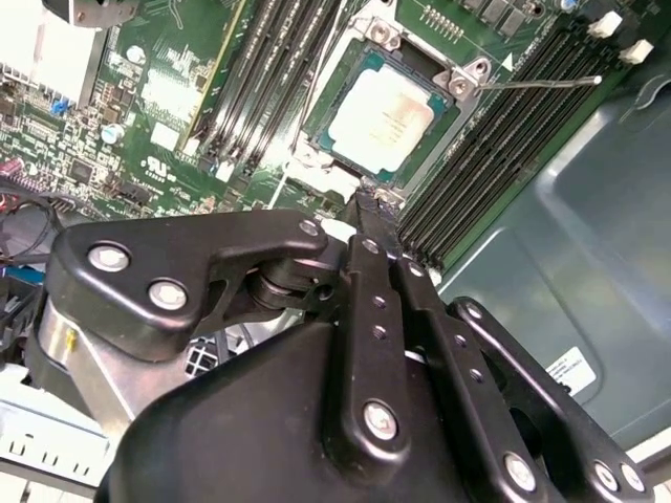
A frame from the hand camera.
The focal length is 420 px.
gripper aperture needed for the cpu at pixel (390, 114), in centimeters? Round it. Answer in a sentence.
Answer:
The cpu at pixel (390, 114) is roughly 4 cm across.
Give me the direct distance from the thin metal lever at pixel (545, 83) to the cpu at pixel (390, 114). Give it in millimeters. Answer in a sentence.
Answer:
The thin metal lever at pixel (545, 83) and the cpu at pixel (390, 114) are 73 mm apart.
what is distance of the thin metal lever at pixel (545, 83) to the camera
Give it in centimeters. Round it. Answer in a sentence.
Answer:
The distance from the camera to the thin metal lever at pixel (545, 83) is 16 cm.
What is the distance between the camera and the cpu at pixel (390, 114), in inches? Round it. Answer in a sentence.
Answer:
From where the picture was taken, the cpu at pixel (390, 114) is about 8 in away.
